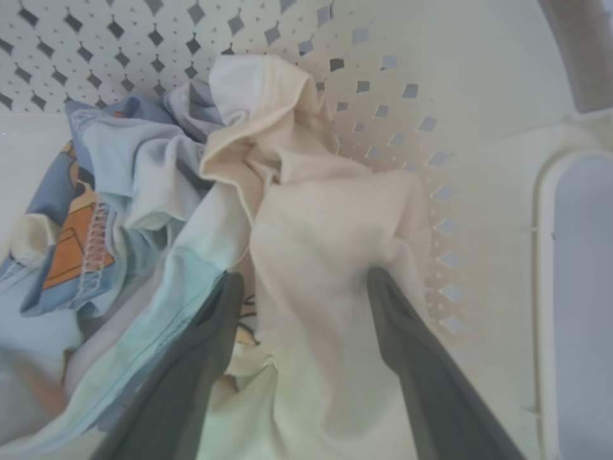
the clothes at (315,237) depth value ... 9.8 cm
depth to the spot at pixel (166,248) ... 12.0 cm
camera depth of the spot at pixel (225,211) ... 10.3 cm
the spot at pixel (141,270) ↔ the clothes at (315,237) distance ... 7.2 cm
